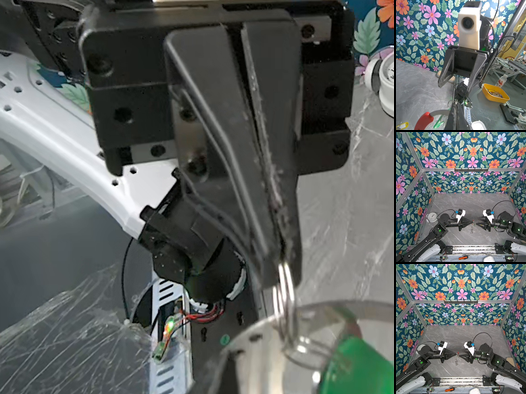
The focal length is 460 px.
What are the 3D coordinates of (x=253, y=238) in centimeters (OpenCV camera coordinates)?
(1.6, 1.0, 12.5)

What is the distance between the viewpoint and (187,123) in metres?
0.166

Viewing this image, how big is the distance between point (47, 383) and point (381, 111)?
19.97 inches

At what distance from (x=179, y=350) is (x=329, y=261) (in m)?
0.179

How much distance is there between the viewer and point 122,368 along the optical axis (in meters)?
0.559

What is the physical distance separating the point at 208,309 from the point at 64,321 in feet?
0.621

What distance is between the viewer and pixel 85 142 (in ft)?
1.498

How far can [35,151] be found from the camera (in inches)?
18.36

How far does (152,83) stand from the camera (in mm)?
169

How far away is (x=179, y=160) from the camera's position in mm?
177

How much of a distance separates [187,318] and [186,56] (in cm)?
43.3

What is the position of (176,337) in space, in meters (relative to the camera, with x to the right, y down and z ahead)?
(-0.013, 0.136, 0.545)

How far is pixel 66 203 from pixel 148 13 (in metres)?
0.666

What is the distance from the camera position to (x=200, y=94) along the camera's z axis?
141 millimetres

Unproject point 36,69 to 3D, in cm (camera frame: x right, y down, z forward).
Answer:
(-14.0, -11.4, 47.4)

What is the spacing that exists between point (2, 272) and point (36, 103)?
359mm

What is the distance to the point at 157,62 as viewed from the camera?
0.163 m

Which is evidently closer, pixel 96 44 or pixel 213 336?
pixel 96 44

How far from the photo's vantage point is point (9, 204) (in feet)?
2.797
